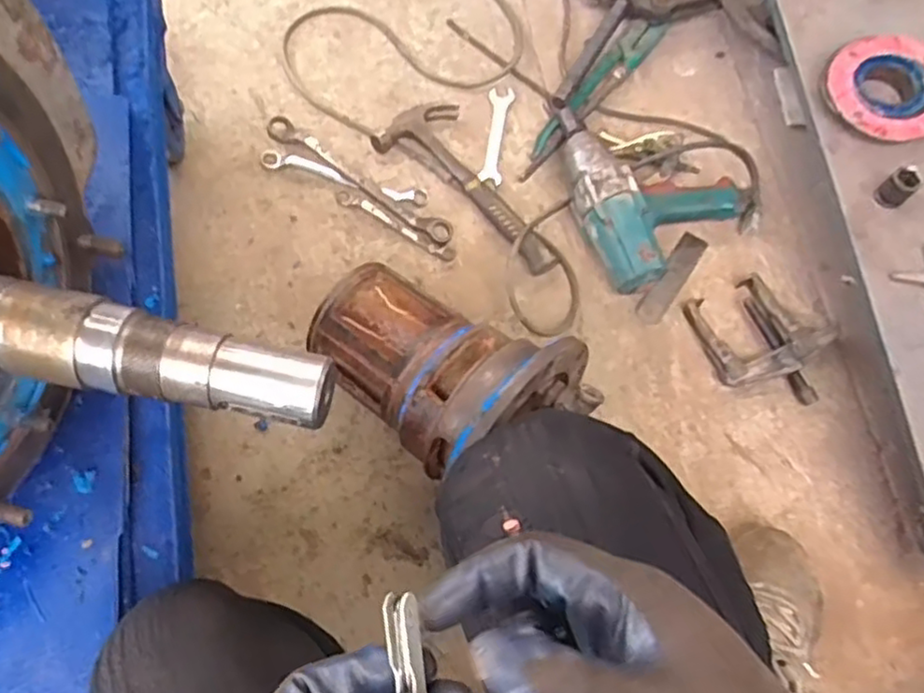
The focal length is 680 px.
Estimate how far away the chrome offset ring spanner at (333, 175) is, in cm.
98.9
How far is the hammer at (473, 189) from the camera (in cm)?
97.1
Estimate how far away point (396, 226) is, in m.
0.965
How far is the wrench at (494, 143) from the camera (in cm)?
100.6
